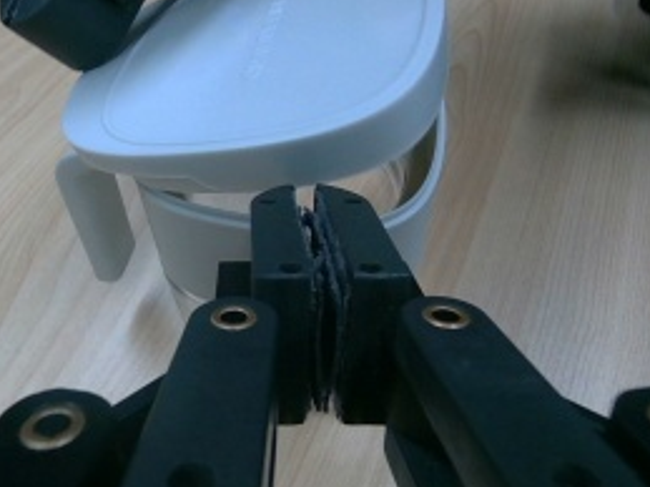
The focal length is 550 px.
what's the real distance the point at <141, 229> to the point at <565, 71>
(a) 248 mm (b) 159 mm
a

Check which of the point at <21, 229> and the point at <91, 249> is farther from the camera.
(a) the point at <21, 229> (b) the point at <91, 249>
a

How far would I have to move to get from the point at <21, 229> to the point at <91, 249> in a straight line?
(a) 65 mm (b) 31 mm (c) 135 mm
a

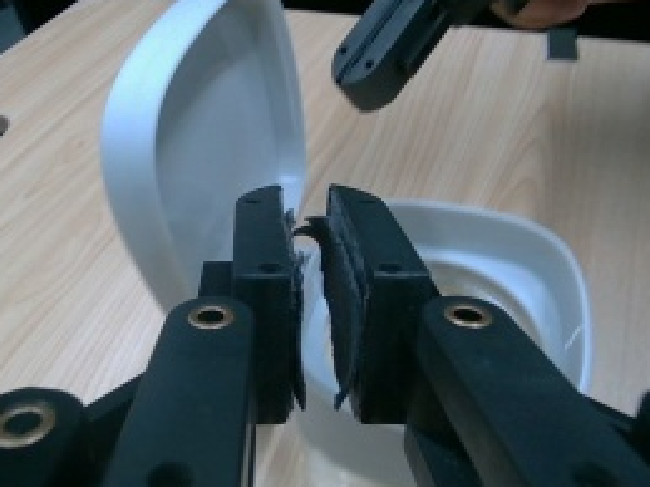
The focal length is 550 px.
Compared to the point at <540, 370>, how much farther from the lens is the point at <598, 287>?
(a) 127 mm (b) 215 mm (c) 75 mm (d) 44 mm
b

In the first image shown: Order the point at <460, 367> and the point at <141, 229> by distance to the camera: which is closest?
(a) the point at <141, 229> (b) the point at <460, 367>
b

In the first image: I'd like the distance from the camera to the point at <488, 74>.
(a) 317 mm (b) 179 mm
a

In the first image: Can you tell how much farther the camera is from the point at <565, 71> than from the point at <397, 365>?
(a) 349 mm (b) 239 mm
b

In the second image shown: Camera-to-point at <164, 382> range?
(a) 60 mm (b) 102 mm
a

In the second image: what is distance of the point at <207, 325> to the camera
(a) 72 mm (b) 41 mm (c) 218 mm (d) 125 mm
a

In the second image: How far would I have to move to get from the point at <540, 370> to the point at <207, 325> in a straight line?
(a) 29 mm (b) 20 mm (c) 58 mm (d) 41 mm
d

